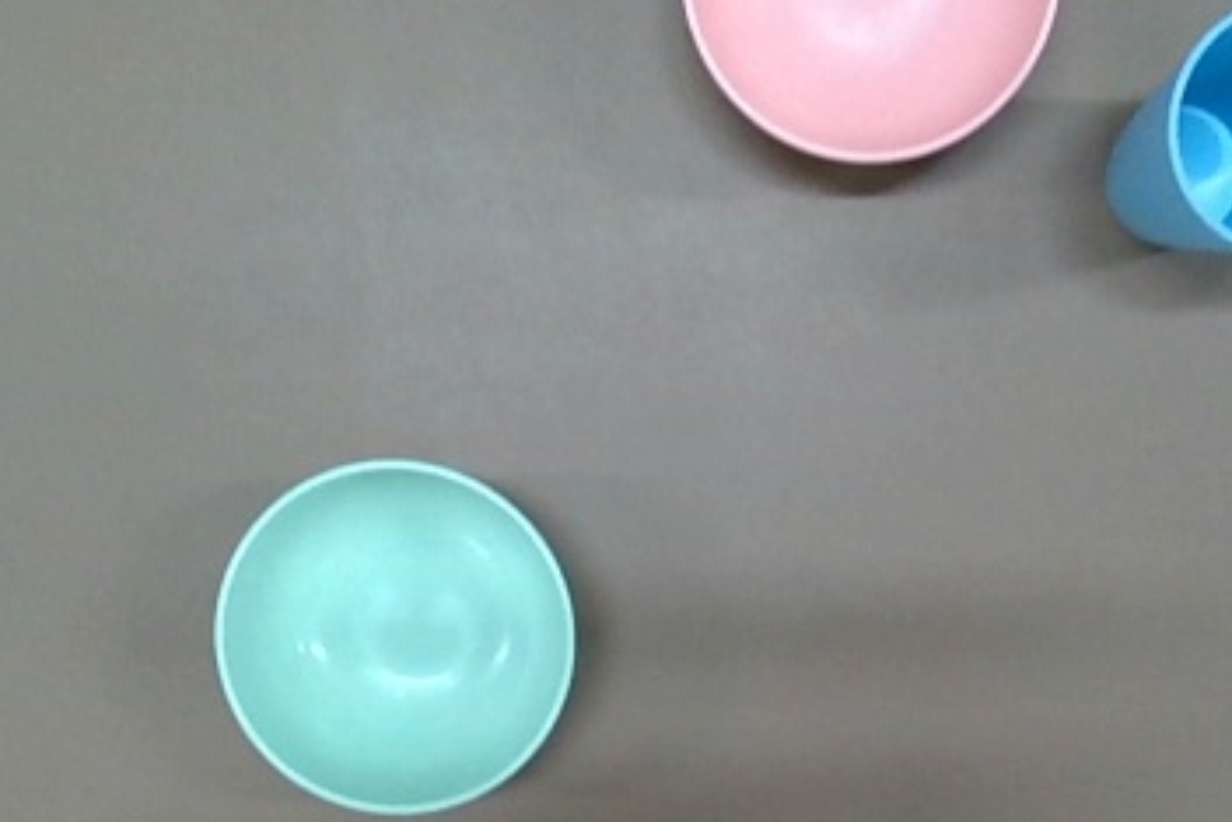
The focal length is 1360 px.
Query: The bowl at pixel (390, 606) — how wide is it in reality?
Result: Around 13.7 cm across.
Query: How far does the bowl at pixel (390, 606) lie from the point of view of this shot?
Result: About 55.0 cm from the camera.
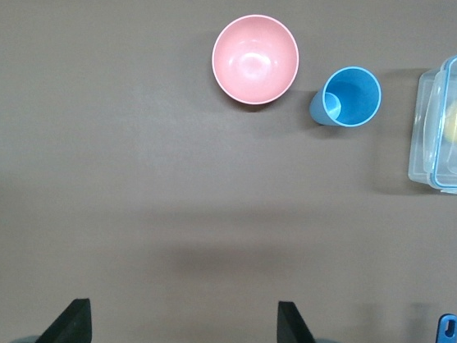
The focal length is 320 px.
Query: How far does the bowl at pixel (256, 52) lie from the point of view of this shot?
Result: About 52.3 cm from the camera.
